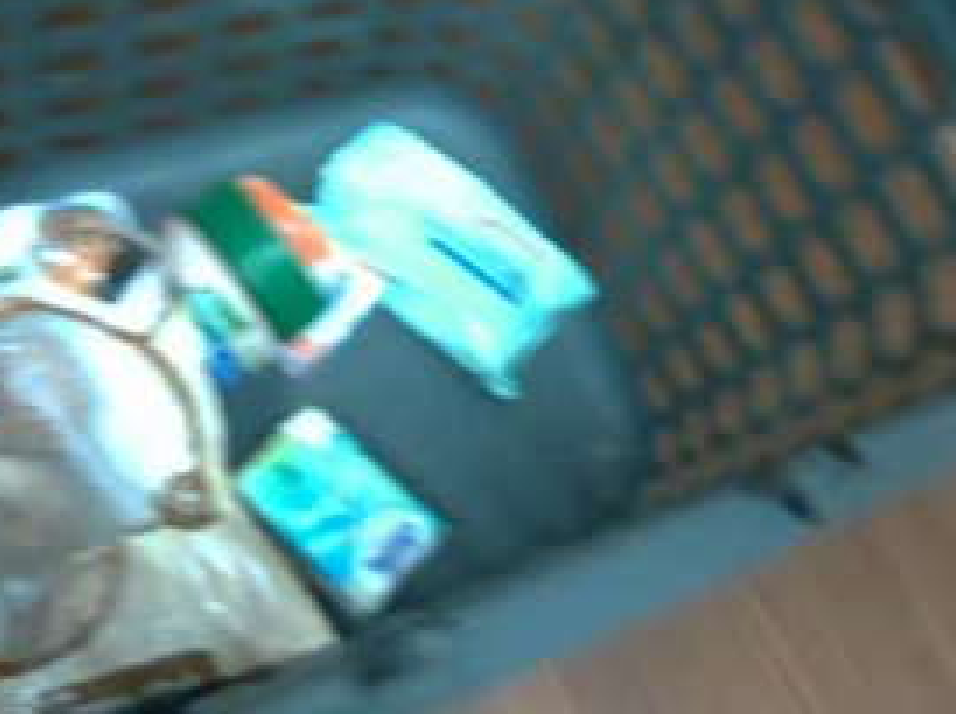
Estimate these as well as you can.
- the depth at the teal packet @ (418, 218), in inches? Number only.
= 19.9
